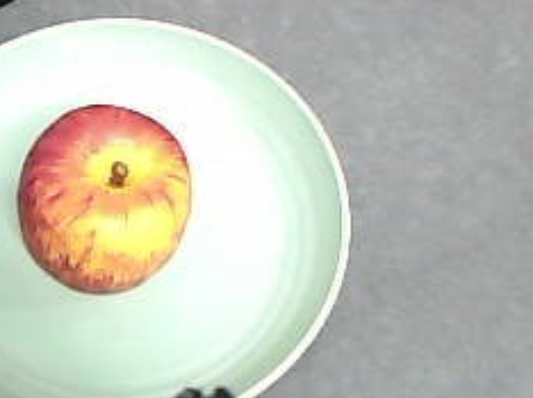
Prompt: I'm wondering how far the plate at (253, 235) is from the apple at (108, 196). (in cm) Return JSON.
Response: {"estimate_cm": 8.8}

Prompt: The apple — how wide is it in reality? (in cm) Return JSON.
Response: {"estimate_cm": 6.7}

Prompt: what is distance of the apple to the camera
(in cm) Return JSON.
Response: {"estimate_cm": 39.5}

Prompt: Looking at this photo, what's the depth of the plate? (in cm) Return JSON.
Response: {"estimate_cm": 45.8}

